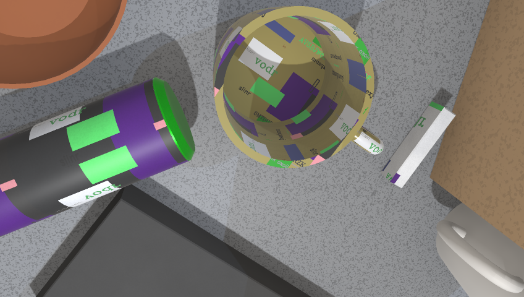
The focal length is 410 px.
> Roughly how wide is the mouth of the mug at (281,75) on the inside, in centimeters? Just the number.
7
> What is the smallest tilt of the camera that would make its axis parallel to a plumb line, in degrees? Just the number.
22
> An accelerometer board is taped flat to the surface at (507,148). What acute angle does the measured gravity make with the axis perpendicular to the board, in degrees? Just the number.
90
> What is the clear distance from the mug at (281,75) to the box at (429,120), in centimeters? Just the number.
4
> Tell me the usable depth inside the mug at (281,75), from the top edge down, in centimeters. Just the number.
7
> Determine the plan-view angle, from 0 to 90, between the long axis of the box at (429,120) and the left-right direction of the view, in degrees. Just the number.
58
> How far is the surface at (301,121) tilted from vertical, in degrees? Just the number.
3
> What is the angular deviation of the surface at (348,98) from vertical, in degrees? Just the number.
2
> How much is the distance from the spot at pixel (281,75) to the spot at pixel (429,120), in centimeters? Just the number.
11
